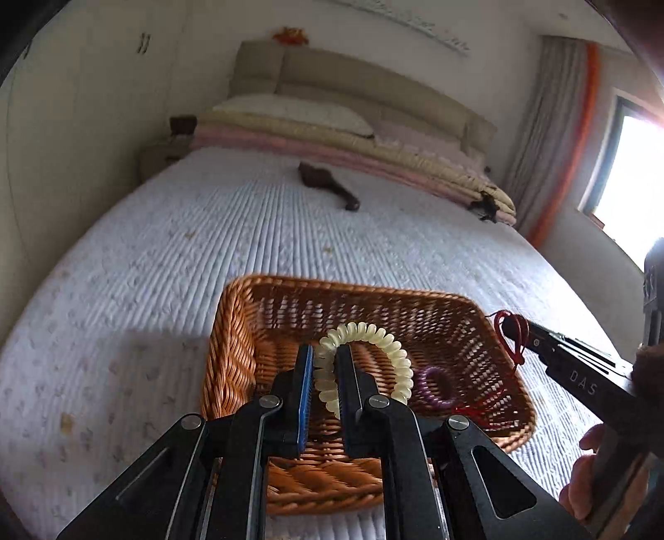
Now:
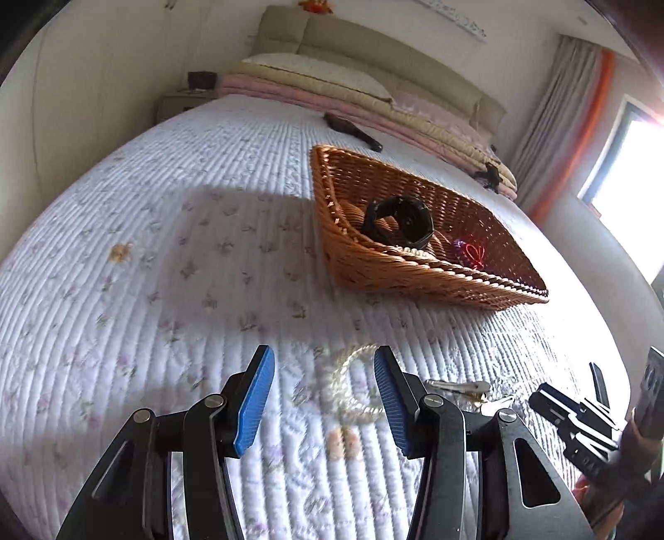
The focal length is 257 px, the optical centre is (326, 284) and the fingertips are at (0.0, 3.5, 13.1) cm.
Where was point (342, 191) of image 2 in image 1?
[277, 323]
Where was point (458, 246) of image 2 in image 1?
[422, 379]
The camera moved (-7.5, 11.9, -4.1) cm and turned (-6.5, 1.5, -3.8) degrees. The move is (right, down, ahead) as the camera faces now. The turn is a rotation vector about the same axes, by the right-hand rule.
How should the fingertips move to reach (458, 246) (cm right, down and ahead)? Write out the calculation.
Match in image 1: (422, 379)
Lens distortion: too large to triangulate
Estimated depth ≈ 26.9 cm
Right of the camera ≈ 15.4 cm
Down from the camera ≈ -4.3 cm
From the fingertips = (right, down, depth) - fingertips = (15.4, -4.3, 26.9) - (0.0, 3.5, 13.1) = (15.4, -7.8, 13.8) cm
Would closing now pinch that exact spot? no
